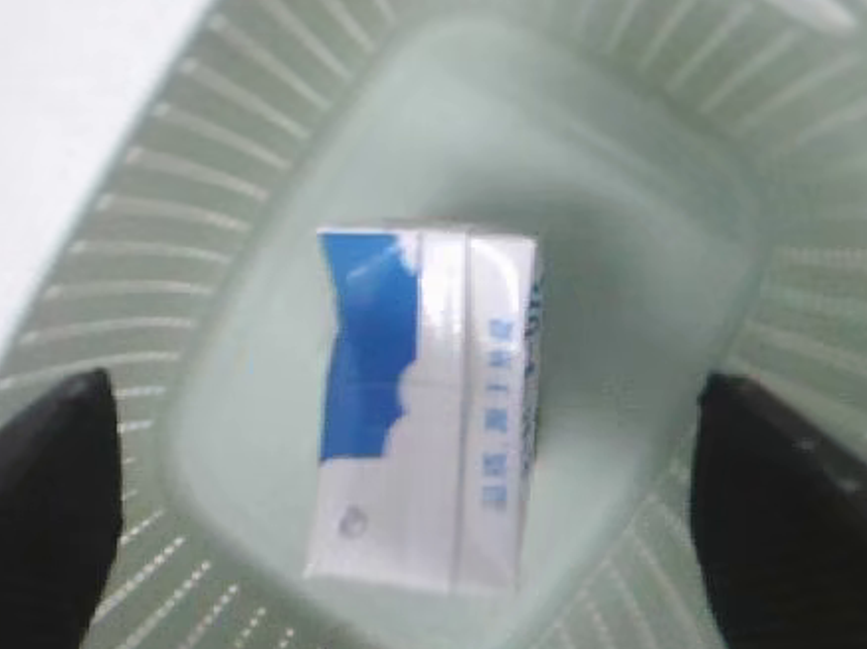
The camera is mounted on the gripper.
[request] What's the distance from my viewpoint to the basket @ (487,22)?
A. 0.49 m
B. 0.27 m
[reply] B.
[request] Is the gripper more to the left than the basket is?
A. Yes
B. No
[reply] A.
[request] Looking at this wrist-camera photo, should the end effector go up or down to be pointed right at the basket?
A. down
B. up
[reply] B.
